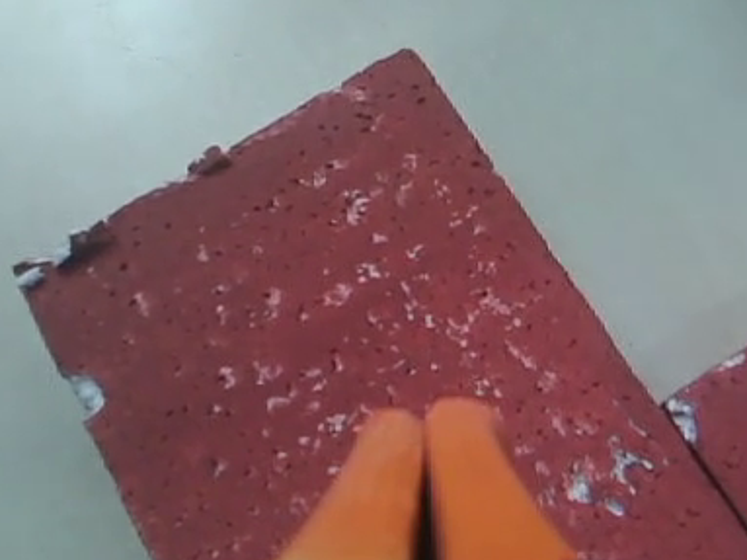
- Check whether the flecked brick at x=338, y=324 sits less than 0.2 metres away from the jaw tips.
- Yes
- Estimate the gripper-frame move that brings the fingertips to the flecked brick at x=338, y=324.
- 0.022 metres left / 0.034 metres down / 0.112 metres forward
